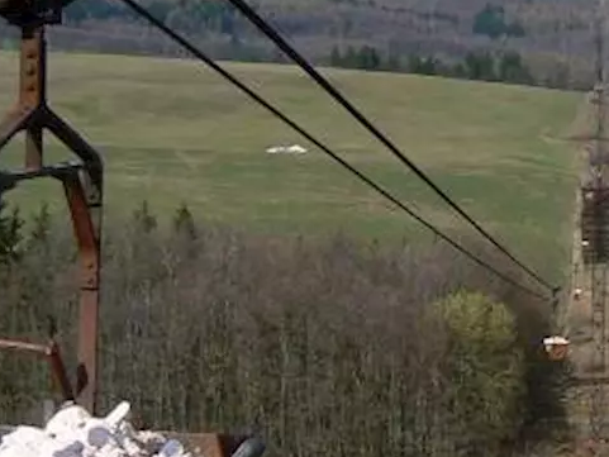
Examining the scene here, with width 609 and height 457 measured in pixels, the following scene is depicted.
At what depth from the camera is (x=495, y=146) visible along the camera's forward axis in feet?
261

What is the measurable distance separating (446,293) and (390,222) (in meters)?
12.4

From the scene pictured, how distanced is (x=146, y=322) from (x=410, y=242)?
40.8 ft

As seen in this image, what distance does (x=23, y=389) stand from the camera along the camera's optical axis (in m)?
47.1

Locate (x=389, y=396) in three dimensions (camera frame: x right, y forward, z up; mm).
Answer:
(2662, 49573, -5296)

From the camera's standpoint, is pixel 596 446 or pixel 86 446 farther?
pixel 596 446

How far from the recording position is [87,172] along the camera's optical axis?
3858 millimetres

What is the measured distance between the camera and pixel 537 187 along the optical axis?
69291mm

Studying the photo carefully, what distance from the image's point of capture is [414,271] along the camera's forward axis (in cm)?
5231

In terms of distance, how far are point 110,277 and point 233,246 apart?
17.9 ft

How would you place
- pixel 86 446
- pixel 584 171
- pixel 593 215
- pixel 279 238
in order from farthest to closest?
1. pixel 584 171
2. pixel 279 238
3. pixel 593 215
4. pixel 86 446

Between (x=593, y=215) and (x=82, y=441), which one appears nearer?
(x=82, y=441)

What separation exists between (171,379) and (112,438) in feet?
154

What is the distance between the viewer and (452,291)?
51358mm

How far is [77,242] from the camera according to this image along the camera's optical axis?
3943mm

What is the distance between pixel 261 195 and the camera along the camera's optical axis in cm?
6928

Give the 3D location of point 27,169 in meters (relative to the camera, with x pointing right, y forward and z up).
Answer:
(-0.58, 3.41, 0.12)

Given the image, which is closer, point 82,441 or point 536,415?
point 82,441

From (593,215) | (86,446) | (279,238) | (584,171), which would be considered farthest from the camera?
(584,171)

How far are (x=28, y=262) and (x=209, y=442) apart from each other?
1764 inches

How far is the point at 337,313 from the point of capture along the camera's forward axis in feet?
166

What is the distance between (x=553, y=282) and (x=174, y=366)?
1302 centimetres

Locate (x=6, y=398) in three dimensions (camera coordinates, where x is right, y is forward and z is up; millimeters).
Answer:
(-8690, 47255, -4996)
